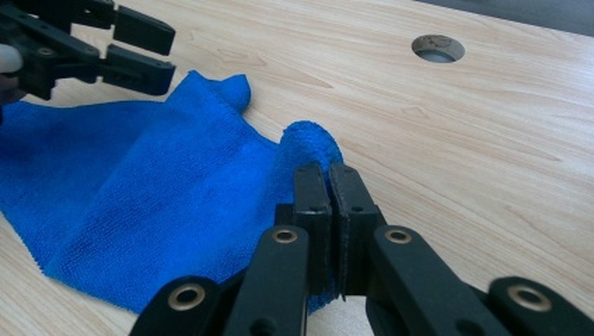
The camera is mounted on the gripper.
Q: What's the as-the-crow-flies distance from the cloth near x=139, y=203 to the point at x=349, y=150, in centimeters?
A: 14.9 centimeters
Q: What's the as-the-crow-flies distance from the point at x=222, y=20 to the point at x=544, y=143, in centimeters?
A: 33.6 centimeters
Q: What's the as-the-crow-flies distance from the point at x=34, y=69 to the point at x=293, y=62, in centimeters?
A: 19.9 centimeters
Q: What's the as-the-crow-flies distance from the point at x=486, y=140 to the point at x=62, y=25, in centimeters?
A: 31.0 centimeters
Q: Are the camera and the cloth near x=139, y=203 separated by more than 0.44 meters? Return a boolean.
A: false
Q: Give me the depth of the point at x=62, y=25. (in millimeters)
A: 205 millimeters
